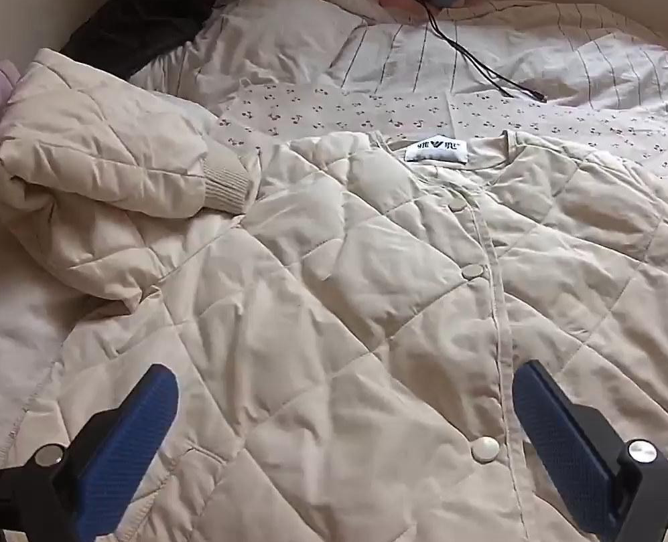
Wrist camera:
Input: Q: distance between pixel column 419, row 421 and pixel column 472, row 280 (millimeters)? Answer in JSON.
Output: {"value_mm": 117}
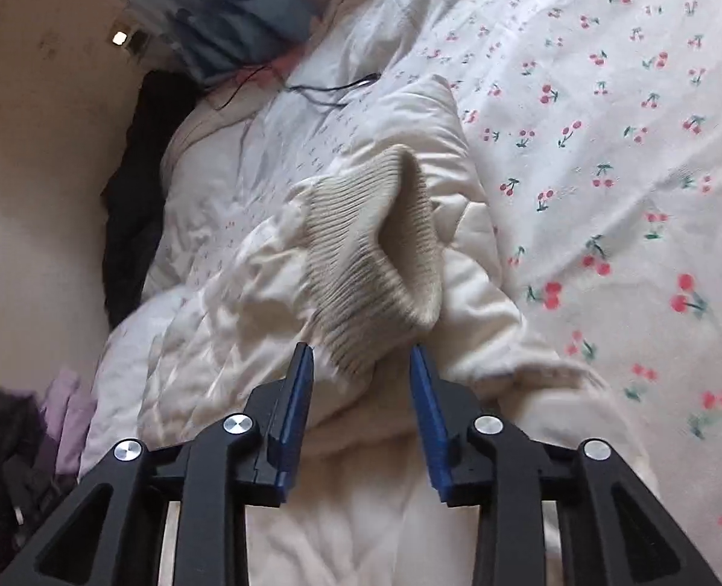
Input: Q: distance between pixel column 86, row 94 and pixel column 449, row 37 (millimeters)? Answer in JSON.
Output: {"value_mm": 1256}
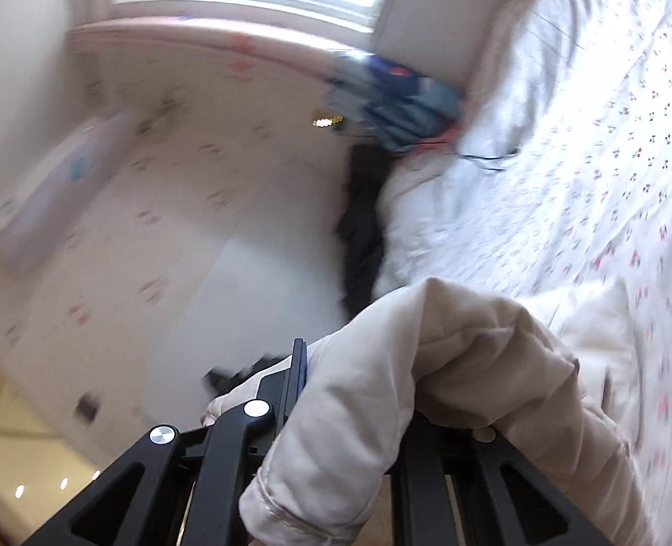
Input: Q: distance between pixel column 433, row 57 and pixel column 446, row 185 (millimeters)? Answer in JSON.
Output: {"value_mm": 463}
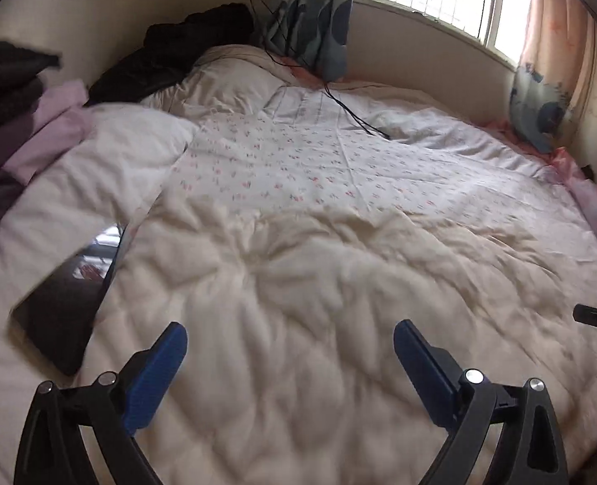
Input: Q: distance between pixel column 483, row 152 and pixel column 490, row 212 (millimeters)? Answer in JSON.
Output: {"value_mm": 410}
